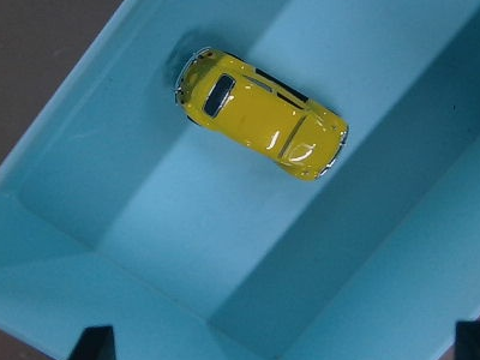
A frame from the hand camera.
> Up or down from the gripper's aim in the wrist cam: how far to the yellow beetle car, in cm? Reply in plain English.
The vertical component of the yellow beetle car's offset from the gripper axis, in the wrist image, is 6.2 cm up.
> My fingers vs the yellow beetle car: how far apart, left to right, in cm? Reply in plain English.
The side offset from the fingertips to the yellow beetle car works out to 2.0 cm left.
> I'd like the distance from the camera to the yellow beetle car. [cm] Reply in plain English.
The distance from the camera to the yellow beetle car is 31.5 cm.
